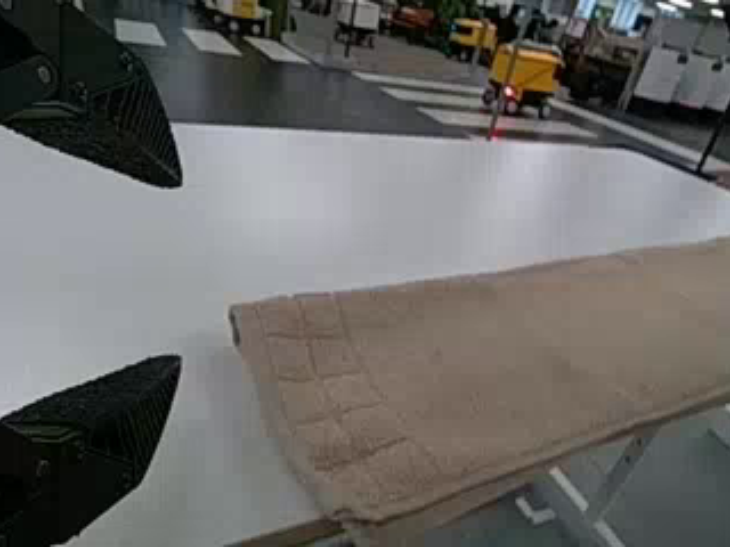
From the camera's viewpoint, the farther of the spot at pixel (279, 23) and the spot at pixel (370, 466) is the spot at pixel (279, 23).
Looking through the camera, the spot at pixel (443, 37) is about 8.09 m away.
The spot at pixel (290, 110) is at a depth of 4.21 m.
